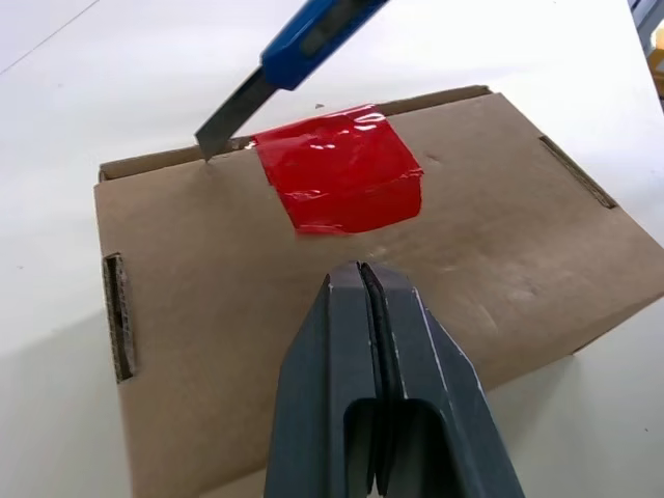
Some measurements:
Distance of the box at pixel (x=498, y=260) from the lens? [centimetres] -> 11.9 centimetres
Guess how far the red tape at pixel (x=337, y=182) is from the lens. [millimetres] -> 128 millimetres
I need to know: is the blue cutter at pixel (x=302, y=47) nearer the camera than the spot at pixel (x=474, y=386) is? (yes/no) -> no
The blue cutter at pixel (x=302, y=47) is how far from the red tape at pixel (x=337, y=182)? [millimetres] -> 40 millimetres
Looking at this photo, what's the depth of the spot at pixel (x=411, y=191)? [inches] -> 5.1 inches
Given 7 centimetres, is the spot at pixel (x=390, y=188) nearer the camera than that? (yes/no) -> no
